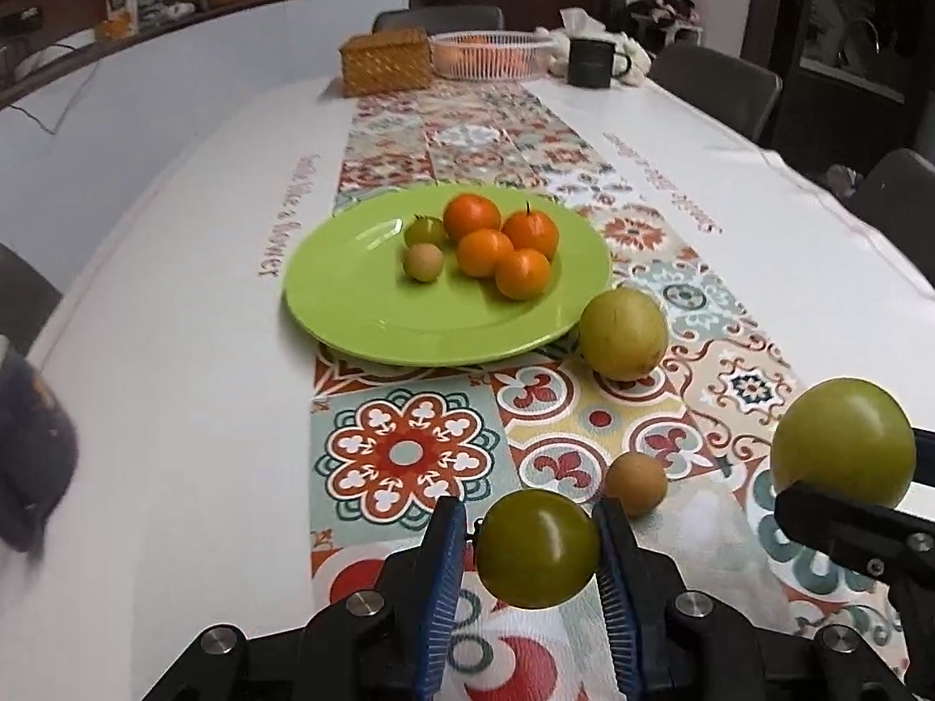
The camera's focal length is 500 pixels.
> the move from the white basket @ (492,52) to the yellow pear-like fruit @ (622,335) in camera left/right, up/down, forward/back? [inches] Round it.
4 inches to the right; 23 inches down; 20 inches back.
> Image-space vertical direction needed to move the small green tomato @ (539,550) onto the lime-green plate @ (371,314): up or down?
Up.
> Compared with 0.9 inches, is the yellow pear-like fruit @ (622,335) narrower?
No.
